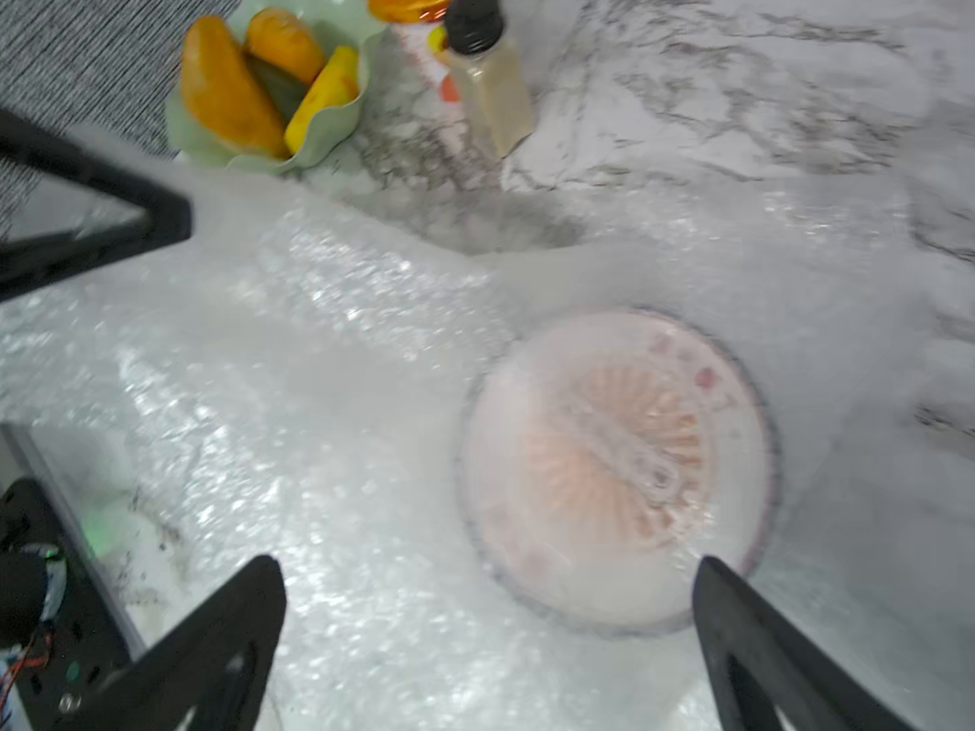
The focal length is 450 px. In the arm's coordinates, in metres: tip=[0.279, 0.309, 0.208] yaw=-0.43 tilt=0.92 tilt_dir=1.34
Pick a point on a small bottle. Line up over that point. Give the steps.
Small bottle: pixel (484, 66)
Going straight down, the gripper lands at: (576, 570)
Offset right in the picture: about -0.034 m
Offset up in the picture: about 0.301 m
Picture right, in the arm's axes = (cos(yaw), sin(yaw)) = (cos(-0.43), sin(-0.43)) = (0.909, -0.417)
Picture up, in the arm's axes = (-sin(yaw), cos(yaw)) = (0.417, 0.909)
Move = offset right * picture right + offset up * picture up = -0.034 * (0.909, -0.417) + 0.301 * (0.417, 0.909) = (0.095, 0.288) m
Target = tip + move = (0.279, 0.309) + (0.095, 0.288) = (0.374, 0.597) m
Length of the move = sqrt(0.095^2 + 0.288^2) = 0.303 m
Lined up before moving (within 0.02 m)? 0.303 >= 0.02, so no
